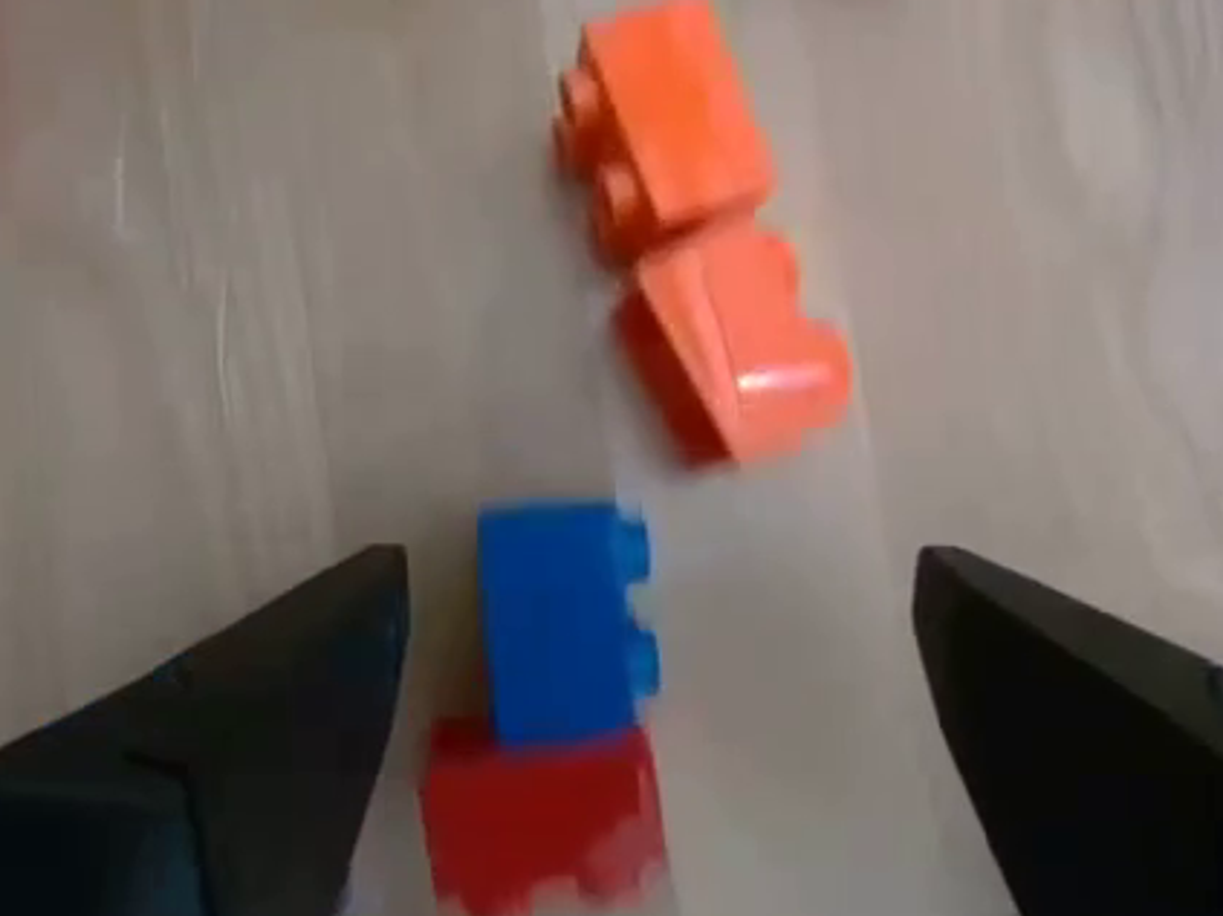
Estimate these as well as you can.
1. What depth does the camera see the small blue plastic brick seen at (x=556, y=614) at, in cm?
12.6 cm
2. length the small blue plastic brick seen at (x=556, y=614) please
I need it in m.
0.032 m
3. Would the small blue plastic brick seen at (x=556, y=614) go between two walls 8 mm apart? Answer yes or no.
no
